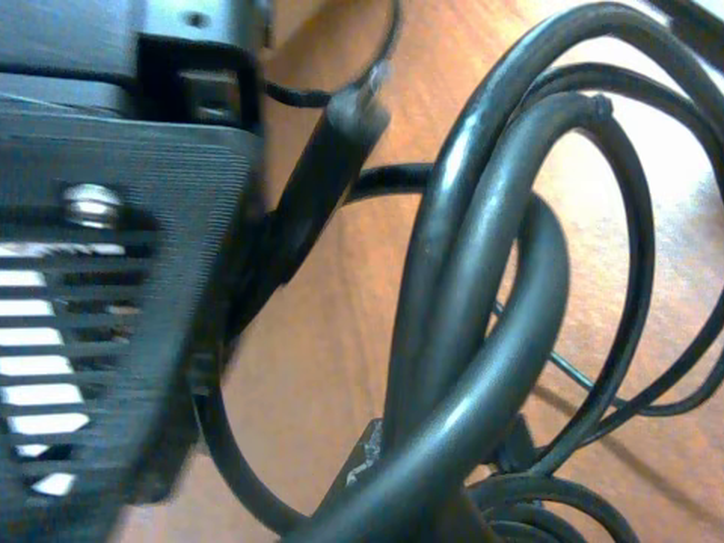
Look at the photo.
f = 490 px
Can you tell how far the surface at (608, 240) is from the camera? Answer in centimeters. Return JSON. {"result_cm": 30.3}
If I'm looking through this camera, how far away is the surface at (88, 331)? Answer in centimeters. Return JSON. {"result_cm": 8.8}
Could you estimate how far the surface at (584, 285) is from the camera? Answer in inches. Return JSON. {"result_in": 11.9}
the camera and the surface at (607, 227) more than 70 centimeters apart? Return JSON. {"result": false}
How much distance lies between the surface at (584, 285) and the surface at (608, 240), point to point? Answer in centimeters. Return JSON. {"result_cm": 3.4}
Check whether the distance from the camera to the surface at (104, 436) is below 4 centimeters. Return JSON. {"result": false}
